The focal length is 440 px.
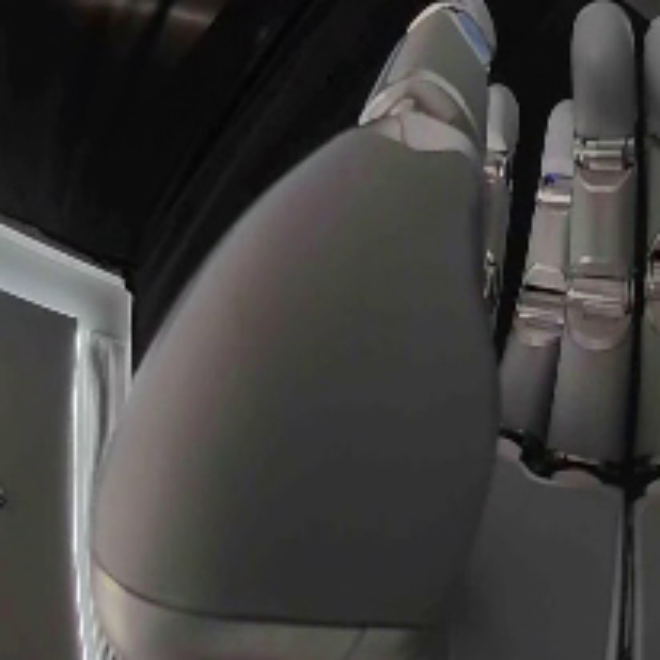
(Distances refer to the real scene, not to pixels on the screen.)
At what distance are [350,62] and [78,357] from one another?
1209mm

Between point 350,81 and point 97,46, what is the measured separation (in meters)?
0.688

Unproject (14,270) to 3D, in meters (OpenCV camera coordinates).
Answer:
(-1.086, -0.097, 1.283)

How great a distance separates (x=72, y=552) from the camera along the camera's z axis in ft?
4.133

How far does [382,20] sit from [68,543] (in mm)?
1545

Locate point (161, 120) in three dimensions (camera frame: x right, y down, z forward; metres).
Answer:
(-0.514, -0.471, 1.167)

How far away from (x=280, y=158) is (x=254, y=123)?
147 millimetres

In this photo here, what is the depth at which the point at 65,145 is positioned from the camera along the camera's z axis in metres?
1.149

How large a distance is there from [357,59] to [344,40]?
0.065m

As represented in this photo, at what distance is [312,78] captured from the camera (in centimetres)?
94.7

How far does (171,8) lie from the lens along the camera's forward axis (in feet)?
2.997

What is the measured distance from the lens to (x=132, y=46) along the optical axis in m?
0.967

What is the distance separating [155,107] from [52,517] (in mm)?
1095

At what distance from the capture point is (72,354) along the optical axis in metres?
1.393

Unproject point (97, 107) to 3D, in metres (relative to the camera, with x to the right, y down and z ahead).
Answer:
(-0.688, -0.470, 1.080)

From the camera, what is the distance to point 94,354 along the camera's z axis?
1.447 metres

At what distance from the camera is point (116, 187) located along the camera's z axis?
52.00 inches

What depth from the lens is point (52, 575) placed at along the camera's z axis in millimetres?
1208
